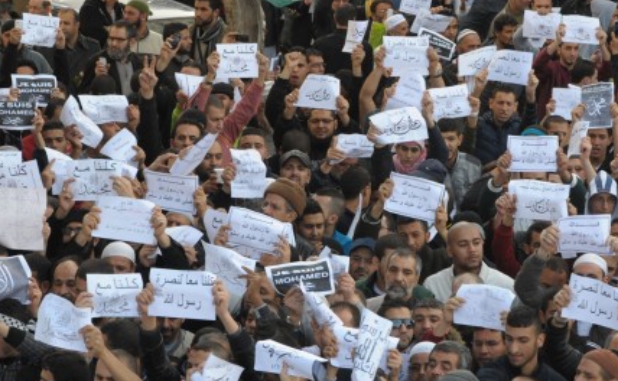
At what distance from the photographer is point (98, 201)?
38.2ft

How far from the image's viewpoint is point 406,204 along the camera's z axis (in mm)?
12646

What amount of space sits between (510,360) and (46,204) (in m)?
3.05

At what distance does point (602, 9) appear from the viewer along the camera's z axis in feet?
61.9

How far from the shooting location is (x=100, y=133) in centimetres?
1357

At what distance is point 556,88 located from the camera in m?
15.2

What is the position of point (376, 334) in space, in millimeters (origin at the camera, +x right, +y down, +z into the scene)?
(328, 703, 10074)

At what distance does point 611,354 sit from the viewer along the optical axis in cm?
1037

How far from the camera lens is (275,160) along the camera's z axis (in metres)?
14.1

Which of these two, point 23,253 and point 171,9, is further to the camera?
point 171,9

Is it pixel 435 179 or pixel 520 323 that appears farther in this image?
pixel 435 179

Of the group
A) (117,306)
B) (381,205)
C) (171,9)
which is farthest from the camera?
(171,9)

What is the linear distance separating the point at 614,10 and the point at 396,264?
759cm

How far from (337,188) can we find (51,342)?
378 cm

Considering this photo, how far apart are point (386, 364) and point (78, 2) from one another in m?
8.94

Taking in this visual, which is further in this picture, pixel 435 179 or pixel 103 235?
pixel 435 179

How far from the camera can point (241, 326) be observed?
10.7 m

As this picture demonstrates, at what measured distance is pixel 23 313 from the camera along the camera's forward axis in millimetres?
10892

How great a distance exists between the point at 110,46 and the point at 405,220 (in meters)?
4.00

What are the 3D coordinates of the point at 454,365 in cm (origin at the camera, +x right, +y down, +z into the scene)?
(75, 90, 1061)

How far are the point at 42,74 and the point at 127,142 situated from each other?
1716 mm

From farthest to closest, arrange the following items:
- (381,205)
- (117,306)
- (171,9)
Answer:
(171,9) → (381,205) → (117,306)

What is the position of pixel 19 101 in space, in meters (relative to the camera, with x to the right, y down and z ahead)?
(-1.94, -0.59, 13.74)
